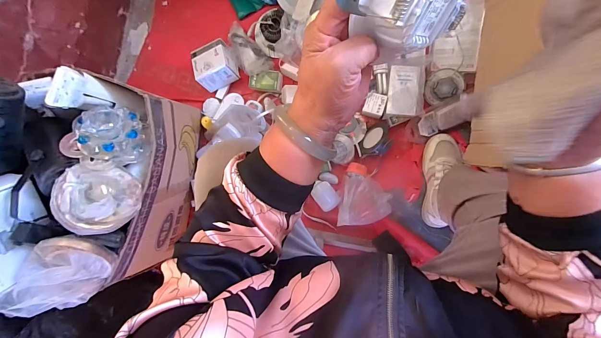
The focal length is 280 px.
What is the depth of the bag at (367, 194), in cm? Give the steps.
Opposite edges: (357, 162), (357, 225)
Actual span ~ 16.6 cm
Span in the image = 225 - 162 = 63 px
Distance from the camera = focal length * actual span / span in the image = 280 * 16.6 / 63 = 73.8 cm
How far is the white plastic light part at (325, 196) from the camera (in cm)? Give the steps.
Opposite edges: (315, 182), (335, 208)
Actual span ~ 8.8 cm
Span in the image = sqrt((335 - 315)**2 + (208 - 182)**2) = 33 px
Distance from the camera = focal length * actual span / span in the image = 280 * 8.8 / 33 = 74.7 cm
